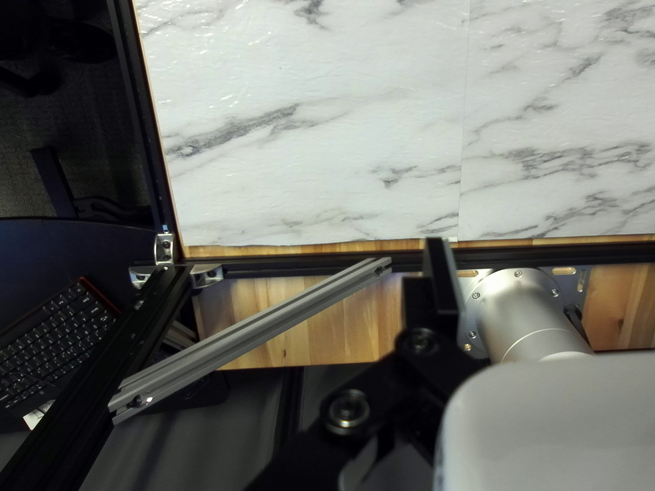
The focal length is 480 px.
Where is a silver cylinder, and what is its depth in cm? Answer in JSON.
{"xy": [527, 331], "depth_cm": 46.4}
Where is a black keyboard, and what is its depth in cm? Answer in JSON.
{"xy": [21, 367], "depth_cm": 78.4}
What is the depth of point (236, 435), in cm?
95.2
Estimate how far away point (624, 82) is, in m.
0.490
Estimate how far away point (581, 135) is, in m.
0.511
